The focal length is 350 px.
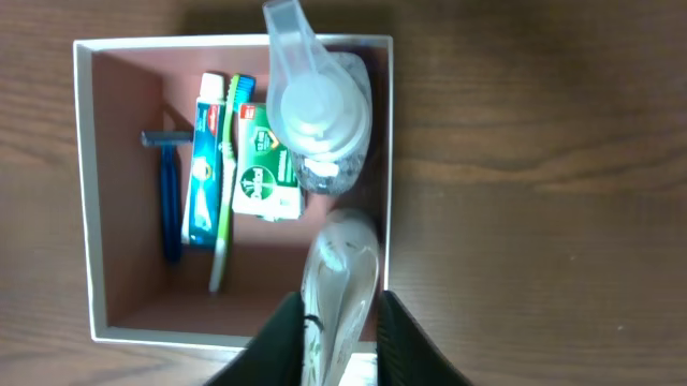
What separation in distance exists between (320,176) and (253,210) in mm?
99

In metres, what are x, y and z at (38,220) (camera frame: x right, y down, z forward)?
(-0.280, 0.027, 0.320)

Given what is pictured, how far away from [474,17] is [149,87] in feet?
0.869

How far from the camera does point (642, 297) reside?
0.287 metres

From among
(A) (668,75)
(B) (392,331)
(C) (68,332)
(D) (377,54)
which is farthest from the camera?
(C) (68,332)

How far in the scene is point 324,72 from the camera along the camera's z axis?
0.424 ft

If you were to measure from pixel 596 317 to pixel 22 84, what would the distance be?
539mm

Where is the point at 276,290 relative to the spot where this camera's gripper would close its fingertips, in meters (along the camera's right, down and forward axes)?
(-0.056, 0.052, 0.210)

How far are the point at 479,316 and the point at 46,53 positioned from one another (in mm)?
442

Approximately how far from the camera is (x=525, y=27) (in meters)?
0.272

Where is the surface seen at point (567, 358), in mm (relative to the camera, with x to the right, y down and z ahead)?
(195, 144, 297)

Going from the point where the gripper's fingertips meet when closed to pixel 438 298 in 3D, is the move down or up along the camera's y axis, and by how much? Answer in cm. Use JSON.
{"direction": "down", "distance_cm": 5.8}

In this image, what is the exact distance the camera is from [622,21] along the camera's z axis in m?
0.267

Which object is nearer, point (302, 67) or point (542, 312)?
point (302, 67)

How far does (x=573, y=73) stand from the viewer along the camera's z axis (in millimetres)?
273

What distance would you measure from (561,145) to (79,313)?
1.492ft

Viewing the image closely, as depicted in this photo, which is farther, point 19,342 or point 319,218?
point 19,342

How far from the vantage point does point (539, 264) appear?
29.0 centimetres

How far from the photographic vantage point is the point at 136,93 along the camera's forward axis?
26.2 cm

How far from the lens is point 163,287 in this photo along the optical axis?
11.90 inches

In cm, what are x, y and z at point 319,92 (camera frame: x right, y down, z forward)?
(-0.8, -3.6, 12.8)

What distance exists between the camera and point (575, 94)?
10.81 inches

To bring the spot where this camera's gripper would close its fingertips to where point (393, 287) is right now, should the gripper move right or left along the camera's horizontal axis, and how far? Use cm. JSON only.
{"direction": "right", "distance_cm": 4.6}

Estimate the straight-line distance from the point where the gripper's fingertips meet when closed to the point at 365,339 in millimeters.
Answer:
149

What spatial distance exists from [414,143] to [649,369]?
276mm

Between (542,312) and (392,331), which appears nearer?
(392,331)

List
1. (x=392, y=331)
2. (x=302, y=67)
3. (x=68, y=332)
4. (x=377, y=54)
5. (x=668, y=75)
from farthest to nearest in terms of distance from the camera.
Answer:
1. (x=68, y=332)
2. (x=668, y=75)
3. (x=377, y=54)
4. (x=302, y=67)
5. (x=392, y=331)
